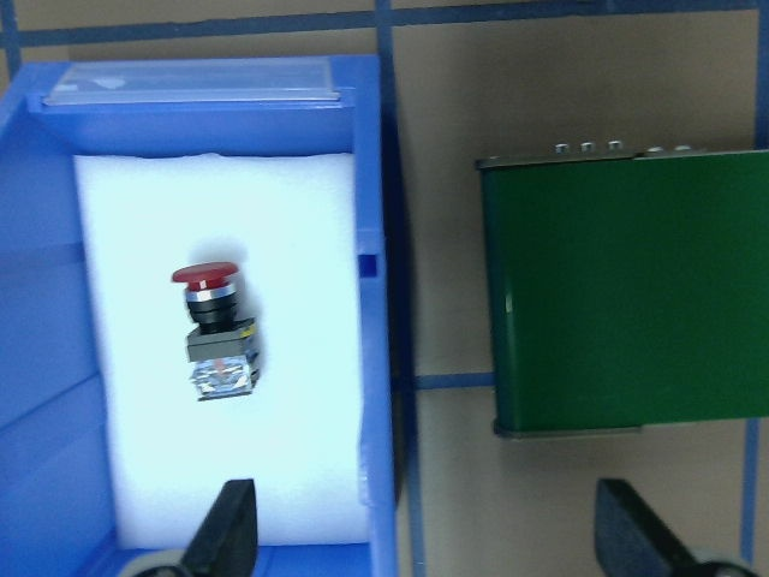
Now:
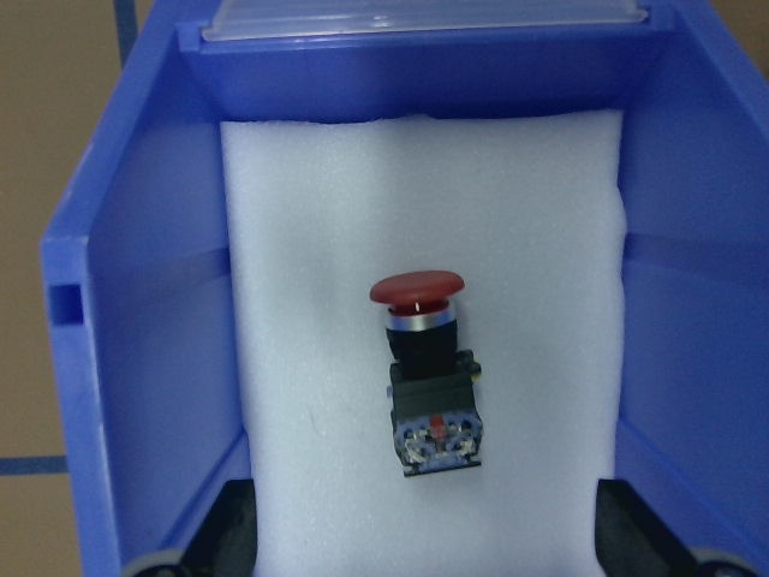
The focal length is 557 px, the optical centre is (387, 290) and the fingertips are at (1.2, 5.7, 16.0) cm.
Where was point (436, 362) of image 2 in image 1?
[220, 322]
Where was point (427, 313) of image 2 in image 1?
[210, 289]
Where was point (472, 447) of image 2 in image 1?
[245, 381]
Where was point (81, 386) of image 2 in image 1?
out of view
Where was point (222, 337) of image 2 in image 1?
[76, 304]
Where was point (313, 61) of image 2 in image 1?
[128, 120]
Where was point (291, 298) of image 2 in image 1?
[128, 278]
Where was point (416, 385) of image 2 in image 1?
[204, 338]
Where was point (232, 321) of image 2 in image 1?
[88, 294]
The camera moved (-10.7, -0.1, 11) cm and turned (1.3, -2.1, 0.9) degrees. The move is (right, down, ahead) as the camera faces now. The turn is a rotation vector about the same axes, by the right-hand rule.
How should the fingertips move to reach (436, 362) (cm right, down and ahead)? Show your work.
Same point in image 1: (220, 322)
Lens distortion: small
With the camera's turn undone = (220, 322) rotated by (-1.3, 2.1, -0.9) degrees = (242, 337)
Shift in x = 242 - 436 = -194 px
Pixels from centre = 242 - 387 = -145 px
Depth = (focal length * move right - pixels from centre * move ahead) / shift = (557 * (-10.7) - (-145) * 11) / (-194) = (-5959.9 - (-1595)) / (-194) = -4364.9 / (-194) = 22.5 cm
Right of the camera = (x - centre x) * depth / focal length = (436 - 387) * 22.5 / 557 = 2.0 cm
Down from the camera = (y - centre y) * depth / focal length = (362 - 290) * 22.5 / 557 = 2.9 cm
Offset = (right, down, depth) - fingertips = (2.0, 2.9, 22.5) - (1.2, 5.7, 16.0) = (0.8, -2.8, 6.5) cm
Would the fingertips close on that exact spot? no
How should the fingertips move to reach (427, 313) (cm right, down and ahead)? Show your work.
Same point in image 1: (210, 289)
Lens distortion: small
With the camera's turn undone = (210, 289) rotated by (-1.3, 2.1, -0.9) degrees = (232, 304)
Shift in x = 232 - 427 = -195 px
Pixels from centre = 232 - 387 = -155 px
Depth = (focal length * move right - pixels from centre * move ahead) / shift = (557 * (-10.7) - (-155) * 11) / (-195) = (-5959.9 - (-1705)) / (-195) = -4254.9 / (-195) = 21.8 cm
Right of the camera = (x - centre x) * depth / focal length = (427 - 387) * 21.8 / 557 = 1.6 cm
Down from the camera = (y - centre y) * depth / focal length = (313 - 290) * 21.8 / 557 = 0.9 cm
Offset = (right, down, depth) - fingertips = (1.6, 0.9, 21.8) - (1.2, 5.7, 16.0) = (0.4, -4.8, 5.8) cm
Would the fingertips close on that exact spot? no
